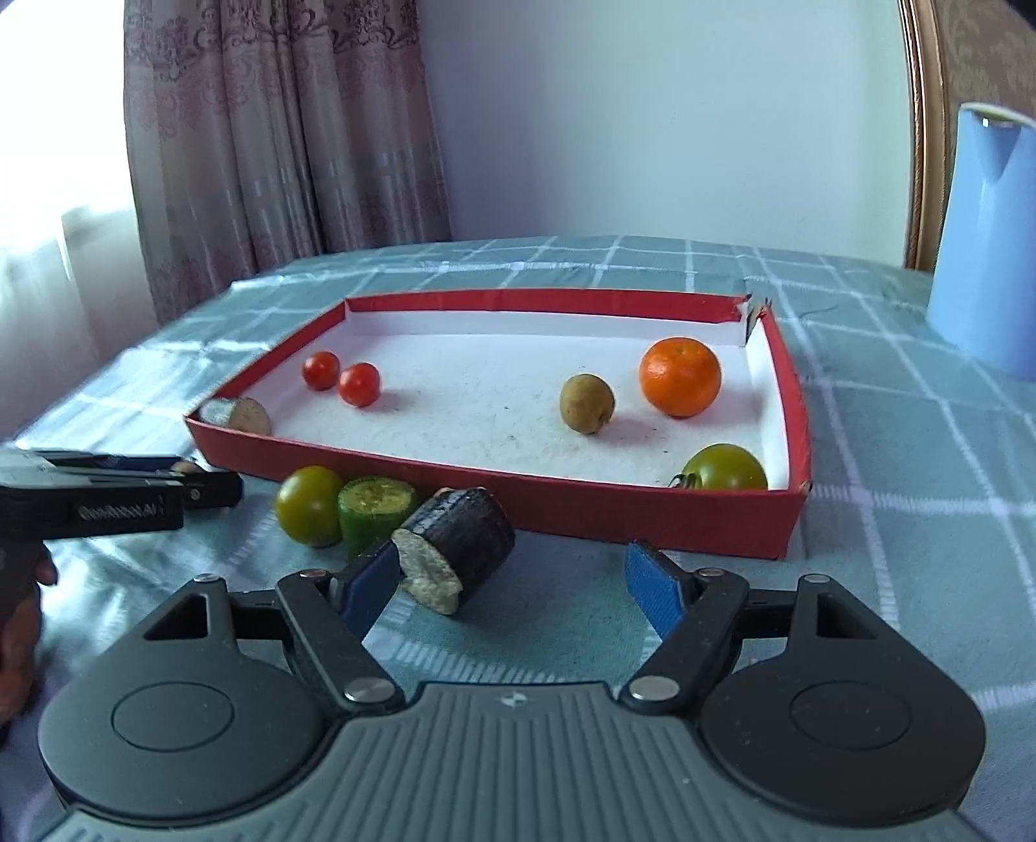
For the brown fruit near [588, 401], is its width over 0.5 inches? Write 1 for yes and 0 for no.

1

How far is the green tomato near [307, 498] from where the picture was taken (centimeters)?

Maybe 18.6 centimeters.

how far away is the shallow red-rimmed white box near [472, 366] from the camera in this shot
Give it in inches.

That's 12.5 inches.

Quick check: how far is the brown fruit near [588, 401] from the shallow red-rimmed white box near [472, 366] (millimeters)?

Straight line: 110 millimeters.

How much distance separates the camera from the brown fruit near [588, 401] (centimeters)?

23.1 centimeters, roughly.

